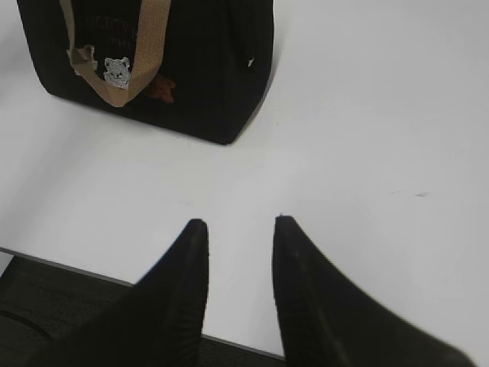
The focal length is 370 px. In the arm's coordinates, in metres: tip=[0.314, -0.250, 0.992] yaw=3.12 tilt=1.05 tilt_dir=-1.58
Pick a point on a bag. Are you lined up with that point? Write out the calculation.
Bag: pixel (213, 83)
Spot straight below the gripper: (246, 362)
Offset right in the image: about -0.026 m
Offset up in the image: about 0.234 m
Image right, in the arm's axes = (cos(yaw), sin(yaw)) = (cos(3.12), sin(3.12)) = (-1.000, 0.022)
Image up, in the arm's axes = (-sin(yaw), cos(yaw)) = (-0.022, -1.000)
Move = offset right * image right + offset up * image up = -0.026 * (-1.000, 0.022) + 0.234 * (-0.022, -1.000) = (0.021, -0.235) m
Target = tip + move = (0.314, -0.250) + (0.021, -0.235) = (0.335, -0.485) m
Length of the move = sqrt(0.021^2 + (-0.235)^2) = 0.236 m
Lined up (within 0.02 m)? 0.236 >= 0.02, so no
